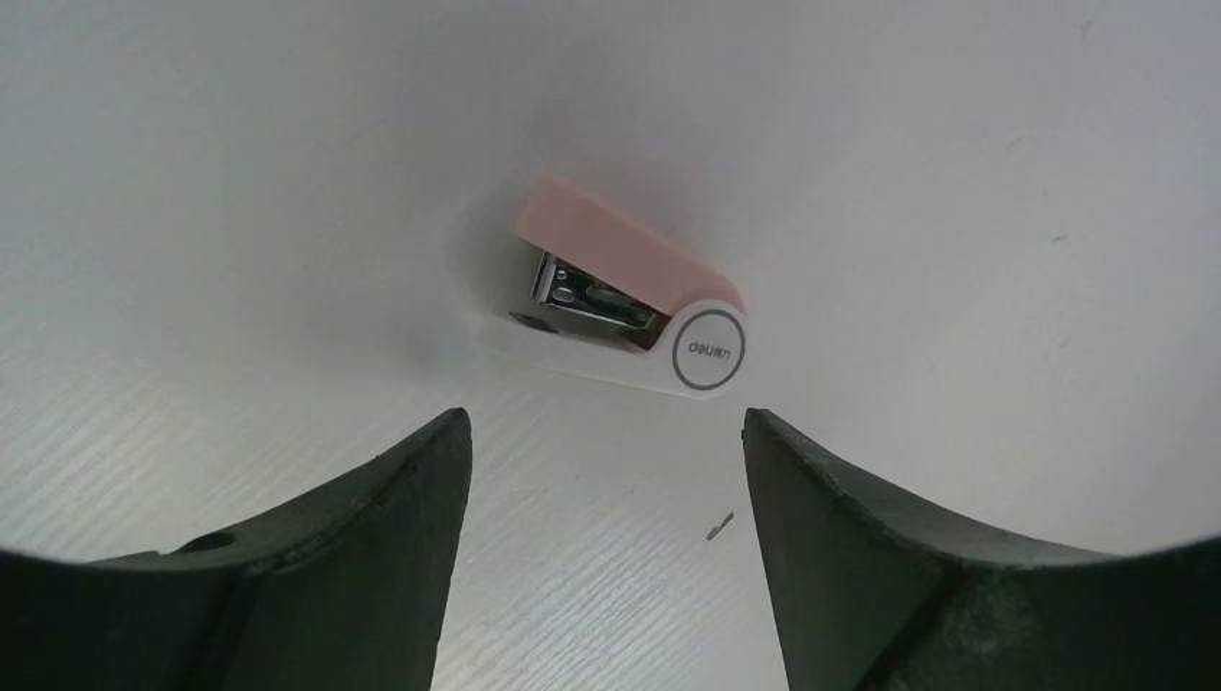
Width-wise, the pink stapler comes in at 3.8 cm.
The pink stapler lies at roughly 15.5 cm from the camera.
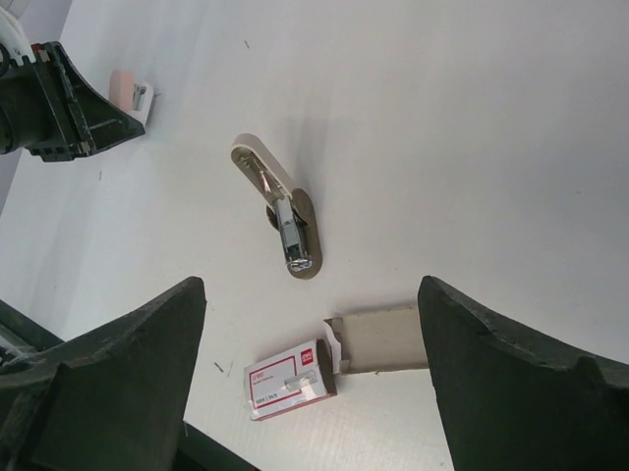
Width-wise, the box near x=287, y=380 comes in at 3.7 cm.
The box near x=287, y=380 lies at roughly 28.8 cm from the camera.
